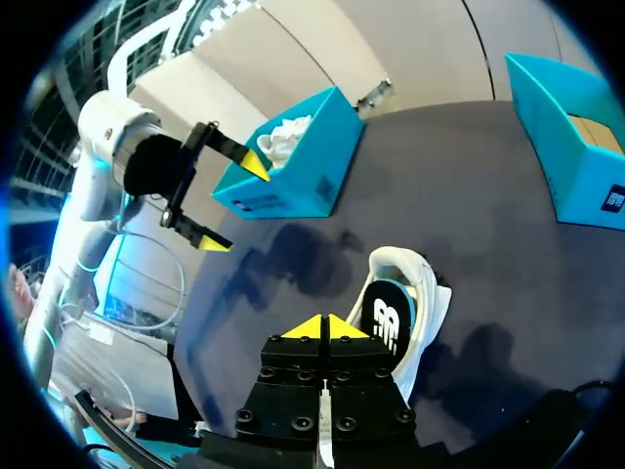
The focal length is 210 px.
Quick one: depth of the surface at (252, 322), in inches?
Roughly 15.6 in from the viewpoint.
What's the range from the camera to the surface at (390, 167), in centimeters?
37.2 cm, roughly.
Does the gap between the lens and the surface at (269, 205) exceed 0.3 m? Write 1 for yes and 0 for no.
1
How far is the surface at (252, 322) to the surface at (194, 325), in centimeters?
35.1 cm
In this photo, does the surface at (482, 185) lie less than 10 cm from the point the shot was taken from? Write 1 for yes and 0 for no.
0
